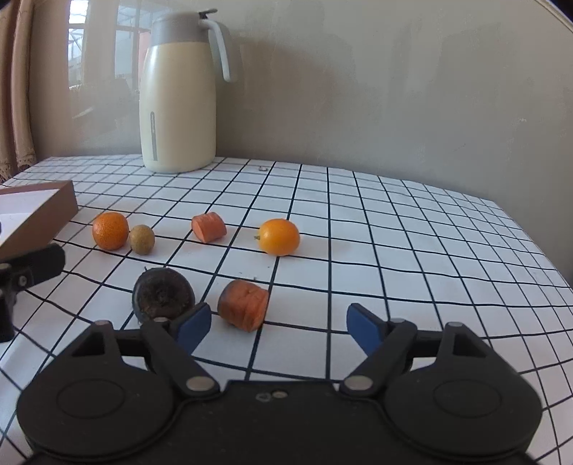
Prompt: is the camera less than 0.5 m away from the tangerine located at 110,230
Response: yes

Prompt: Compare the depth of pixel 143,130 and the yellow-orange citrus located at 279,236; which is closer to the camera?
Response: the yellow-orange citrus located at 279,236

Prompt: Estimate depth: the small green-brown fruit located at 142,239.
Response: 21.5 cm

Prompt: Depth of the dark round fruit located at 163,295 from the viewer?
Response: 15.2 cm

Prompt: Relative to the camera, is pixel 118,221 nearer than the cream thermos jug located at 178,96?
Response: yes

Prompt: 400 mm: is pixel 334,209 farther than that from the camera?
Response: no

